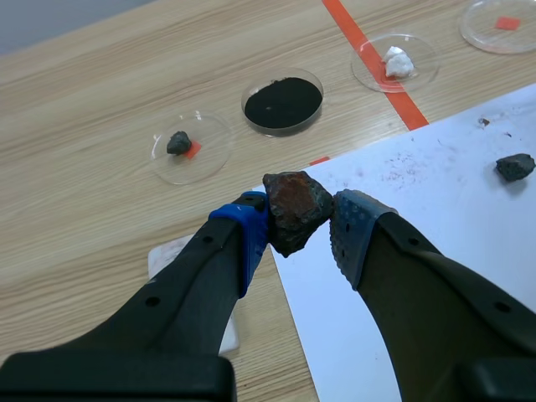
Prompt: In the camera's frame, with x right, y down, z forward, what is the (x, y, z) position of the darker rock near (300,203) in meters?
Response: 0.011, -0.002, 0.126

